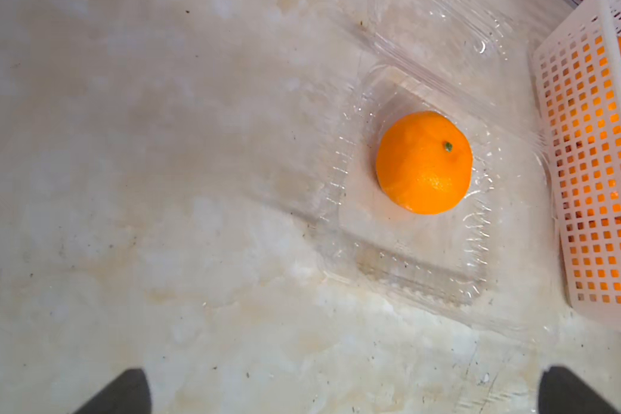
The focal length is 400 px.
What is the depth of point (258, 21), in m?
0.30
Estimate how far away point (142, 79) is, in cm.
24.9
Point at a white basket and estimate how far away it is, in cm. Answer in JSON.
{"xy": [601, 119], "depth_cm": 36.8}
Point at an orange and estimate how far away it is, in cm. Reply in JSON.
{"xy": [426, 151], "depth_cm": 28.1}
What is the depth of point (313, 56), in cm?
31.8
